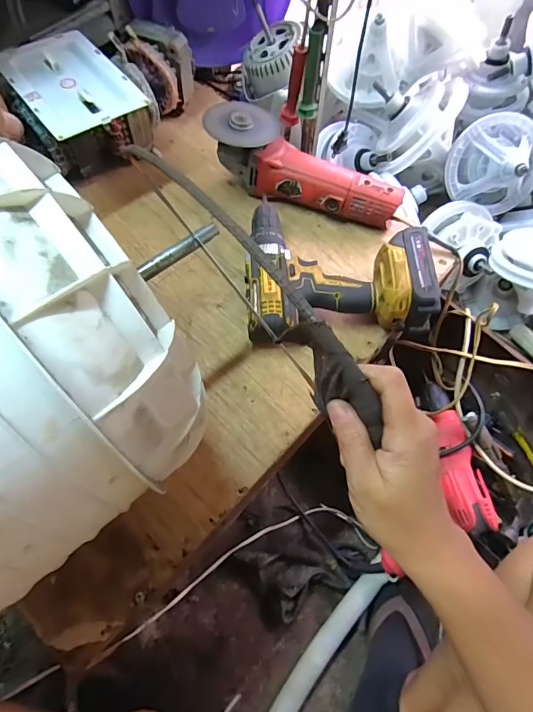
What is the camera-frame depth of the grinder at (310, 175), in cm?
58.2
